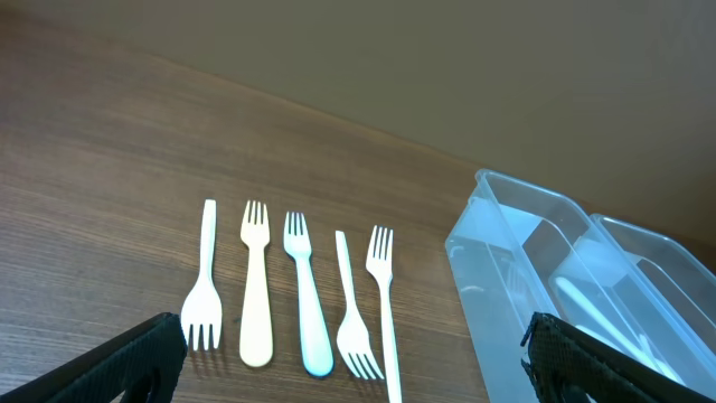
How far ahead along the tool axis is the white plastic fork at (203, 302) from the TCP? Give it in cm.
The white plastic fork at (203, 302): 13.0 cm.
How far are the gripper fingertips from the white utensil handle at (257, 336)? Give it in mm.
184 mm from the fingertips.
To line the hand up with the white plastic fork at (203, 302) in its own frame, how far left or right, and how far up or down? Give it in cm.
Aligning the claw with the white plastic fork at (203, 302) in the gripper's own frame takes 11.1 cm to the left and 10.6 cm down.
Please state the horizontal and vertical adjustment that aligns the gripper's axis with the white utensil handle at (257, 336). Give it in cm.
Go 7.1 cm to the left and 12.4 cm down.
